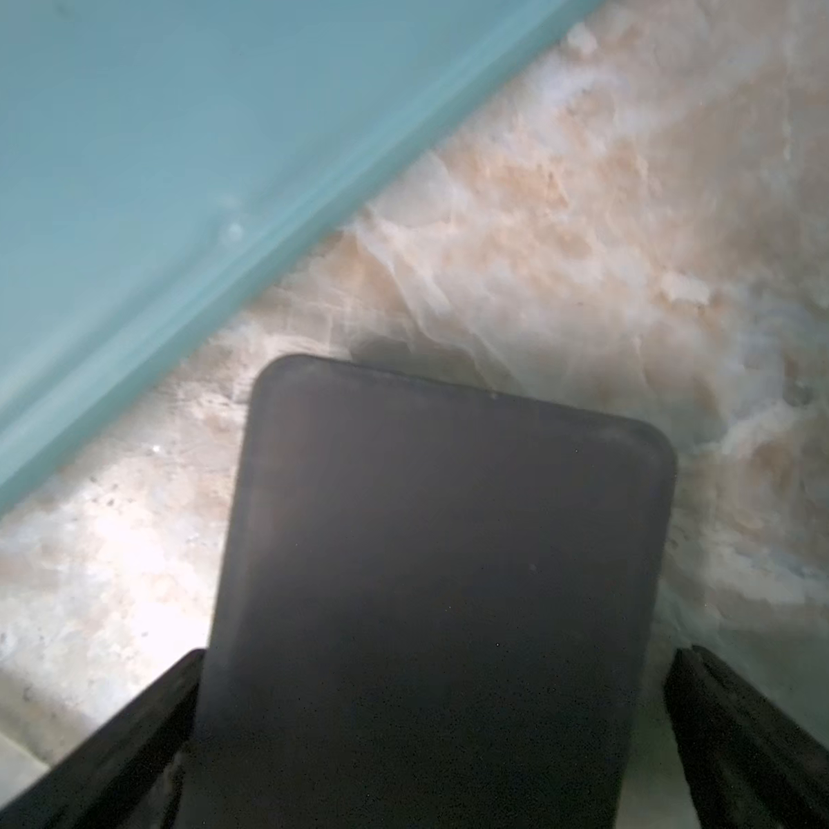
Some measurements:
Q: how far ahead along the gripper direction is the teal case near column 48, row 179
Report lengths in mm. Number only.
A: 30
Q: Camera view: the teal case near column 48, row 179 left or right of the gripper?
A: left
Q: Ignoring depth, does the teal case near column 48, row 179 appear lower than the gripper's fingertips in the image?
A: no
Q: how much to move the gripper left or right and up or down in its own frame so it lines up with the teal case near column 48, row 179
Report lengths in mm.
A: left: 72, then up: 85
